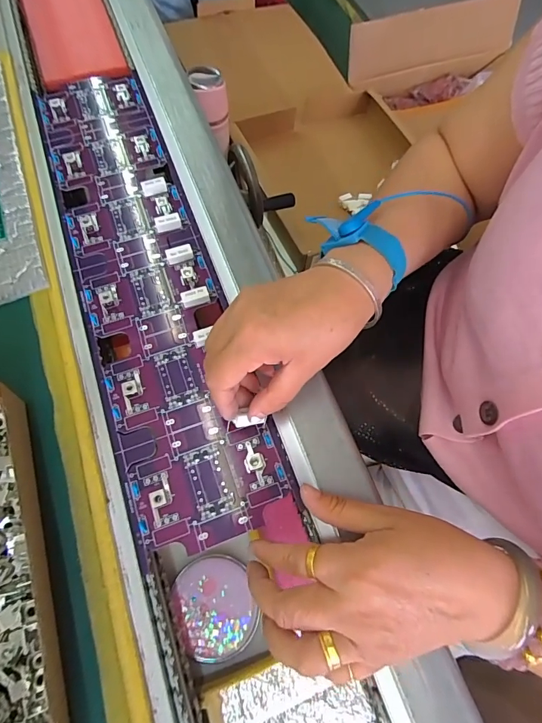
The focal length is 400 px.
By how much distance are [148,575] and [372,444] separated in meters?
0.221

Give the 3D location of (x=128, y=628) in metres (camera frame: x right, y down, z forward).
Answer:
(-0.084, 0.157, 0.235)

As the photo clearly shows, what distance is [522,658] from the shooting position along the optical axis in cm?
20.9

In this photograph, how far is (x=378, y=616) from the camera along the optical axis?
20.8 centimetres

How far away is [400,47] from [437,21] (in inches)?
3.92

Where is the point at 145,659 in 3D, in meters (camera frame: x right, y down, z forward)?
(-0.074, 0.176, 0.236)

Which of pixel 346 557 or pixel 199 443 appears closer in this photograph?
pixel 346 557

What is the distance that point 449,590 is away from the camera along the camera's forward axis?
21.0cm

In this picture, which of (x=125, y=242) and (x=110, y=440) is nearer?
(x=110, y=440)

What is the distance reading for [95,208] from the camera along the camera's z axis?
371mm

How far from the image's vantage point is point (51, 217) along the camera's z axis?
357 millimetres

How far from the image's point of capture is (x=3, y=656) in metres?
0.214

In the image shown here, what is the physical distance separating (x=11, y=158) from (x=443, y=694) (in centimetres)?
52.1

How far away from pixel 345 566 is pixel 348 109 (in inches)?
30.29

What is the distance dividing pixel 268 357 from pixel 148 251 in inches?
7.15

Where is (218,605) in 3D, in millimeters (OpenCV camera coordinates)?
(-40, 187, 307)

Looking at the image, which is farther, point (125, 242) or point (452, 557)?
point (125, 242)

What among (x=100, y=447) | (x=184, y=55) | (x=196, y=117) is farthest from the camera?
(x=184, y=55)

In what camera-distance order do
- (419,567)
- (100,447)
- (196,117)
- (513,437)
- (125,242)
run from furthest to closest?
(196,117)
(125,242)
(100,447)
(513,437)
(419,567)

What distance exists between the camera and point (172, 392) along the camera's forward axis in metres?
0.302

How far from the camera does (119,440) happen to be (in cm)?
28.8

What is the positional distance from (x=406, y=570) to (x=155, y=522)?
15.9 centimetres

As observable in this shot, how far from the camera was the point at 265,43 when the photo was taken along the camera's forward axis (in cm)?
77.5
